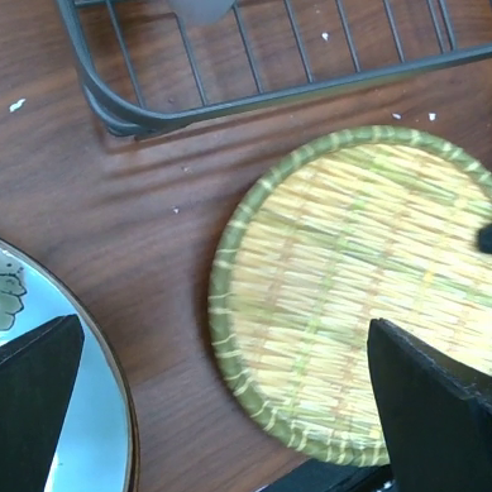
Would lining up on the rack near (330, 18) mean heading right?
Yes.
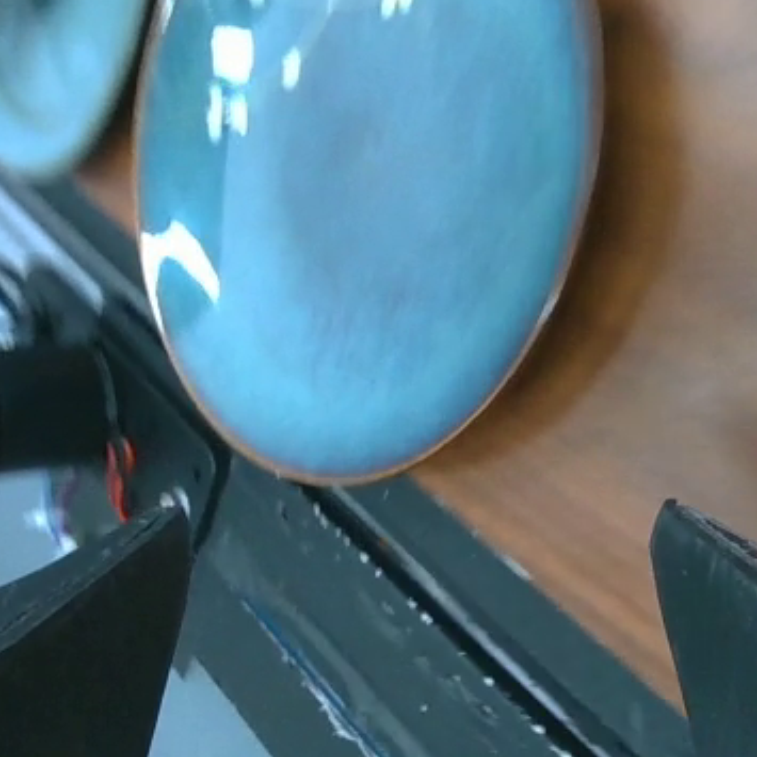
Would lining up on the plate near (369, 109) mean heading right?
No.
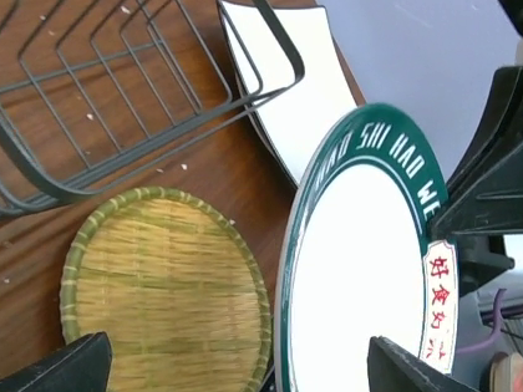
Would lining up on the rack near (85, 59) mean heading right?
No.
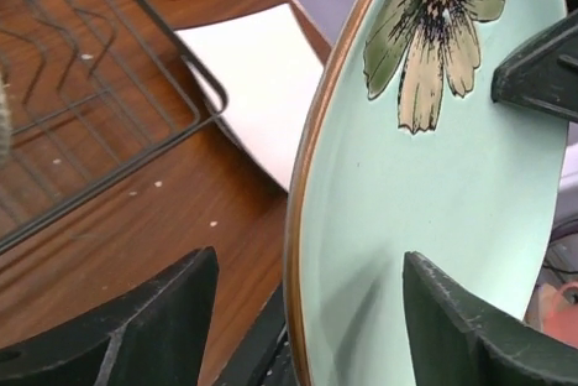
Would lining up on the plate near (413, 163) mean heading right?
Yes.
